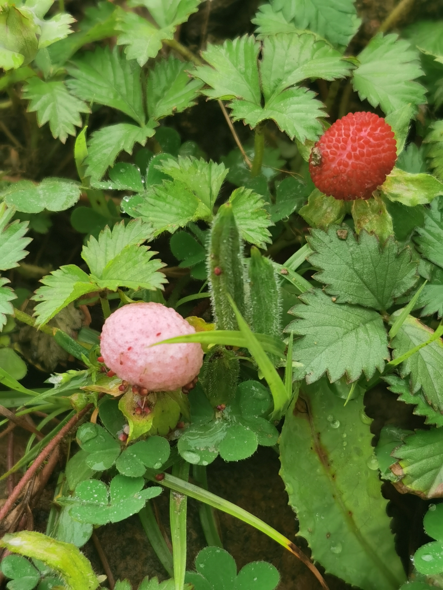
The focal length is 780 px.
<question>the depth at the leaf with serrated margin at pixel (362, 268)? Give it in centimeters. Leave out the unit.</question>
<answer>10.9</answer>
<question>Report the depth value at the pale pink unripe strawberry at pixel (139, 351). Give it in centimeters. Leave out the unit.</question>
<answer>9.6</answer>
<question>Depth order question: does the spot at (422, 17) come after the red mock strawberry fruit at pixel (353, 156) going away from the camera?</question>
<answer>Yes</answer>
